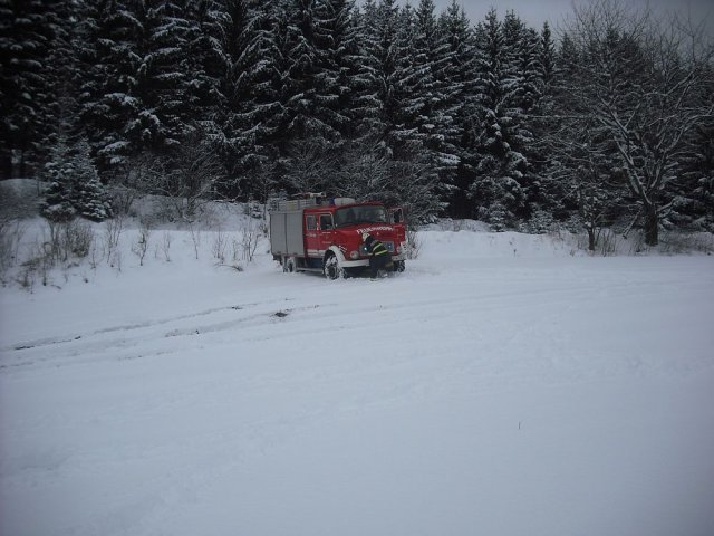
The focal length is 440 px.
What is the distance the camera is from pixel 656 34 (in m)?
19.9

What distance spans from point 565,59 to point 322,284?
1824 centimetres

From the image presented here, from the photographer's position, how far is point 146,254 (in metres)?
15.0

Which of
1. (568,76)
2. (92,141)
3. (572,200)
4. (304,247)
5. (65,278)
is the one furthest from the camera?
(572,200)

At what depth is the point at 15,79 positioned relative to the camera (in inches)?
984

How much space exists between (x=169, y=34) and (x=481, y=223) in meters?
25.9

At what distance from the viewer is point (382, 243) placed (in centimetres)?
1309

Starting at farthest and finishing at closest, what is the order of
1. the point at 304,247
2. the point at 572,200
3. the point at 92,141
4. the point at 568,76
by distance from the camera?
the point at 572,200 > the point at 92,141 > the point at 568,76 > the point at 304,247

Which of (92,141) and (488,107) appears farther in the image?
(488,107)

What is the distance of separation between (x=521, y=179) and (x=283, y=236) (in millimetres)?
28862

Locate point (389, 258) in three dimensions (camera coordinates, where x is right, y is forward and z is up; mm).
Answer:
(991, 13125, 285)

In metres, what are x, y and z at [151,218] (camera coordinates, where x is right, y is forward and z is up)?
(-11.61, 24.59, 2.80)

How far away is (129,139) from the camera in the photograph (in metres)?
26.5

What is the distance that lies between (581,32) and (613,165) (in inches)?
292

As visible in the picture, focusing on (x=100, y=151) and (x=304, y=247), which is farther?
(x=100, y=151)

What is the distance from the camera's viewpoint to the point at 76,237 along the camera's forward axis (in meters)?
14.0

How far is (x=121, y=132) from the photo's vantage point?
2662 centimetres

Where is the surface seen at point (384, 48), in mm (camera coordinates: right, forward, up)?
(2018, 32188, 16182)

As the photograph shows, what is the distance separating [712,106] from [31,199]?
3300 centimetres

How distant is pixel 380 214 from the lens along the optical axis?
14398mm

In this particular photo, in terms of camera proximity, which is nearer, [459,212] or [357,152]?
[357,152]

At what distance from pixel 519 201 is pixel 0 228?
34479 millimetres

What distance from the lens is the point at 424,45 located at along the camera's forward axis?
36.2 metres
